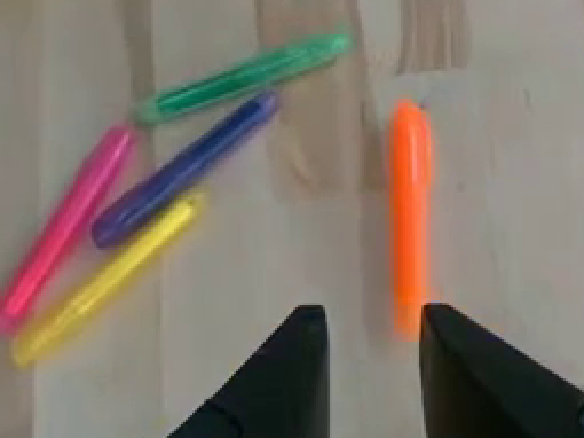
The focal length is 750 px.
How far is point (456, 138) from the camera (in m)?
0.287
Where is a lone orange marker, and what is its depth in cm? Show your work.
Position in the image: (406, 212)
Edges: (408, 99), (408, 340)
Size in pixels = 340 - 99 = 241 px
Actual size: about 9.3 cm
Depth = focal length * actual size / size in pixels = 750 * 9.3 / 241 = 28.9 cm
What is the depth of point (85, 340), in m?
0.267
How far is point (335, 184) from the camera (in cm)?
28.3
